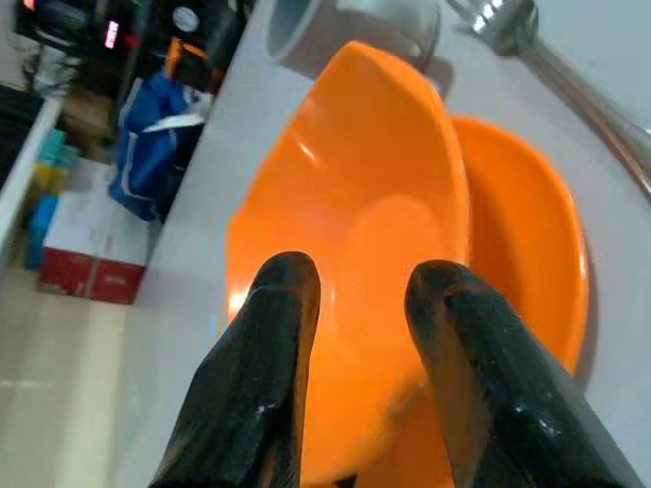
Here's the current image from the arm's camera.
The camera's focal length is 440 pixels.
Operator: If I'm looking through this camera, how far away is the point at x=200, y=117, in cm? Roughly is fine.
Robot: 78 cm
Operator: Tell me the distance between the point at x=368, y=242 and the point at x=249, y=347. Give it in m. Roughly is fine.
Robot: 0.18 m
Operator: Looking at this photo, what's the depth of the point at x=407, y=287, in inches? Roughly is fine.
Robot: 4 in
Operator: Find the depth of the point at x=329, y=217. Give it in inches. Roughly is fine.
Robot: 10 in
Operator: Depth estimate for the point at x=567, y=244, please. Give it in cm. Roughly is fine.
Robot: 14 cm
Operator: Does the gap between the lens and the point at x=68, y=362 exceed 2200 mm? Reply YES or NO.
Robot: NO
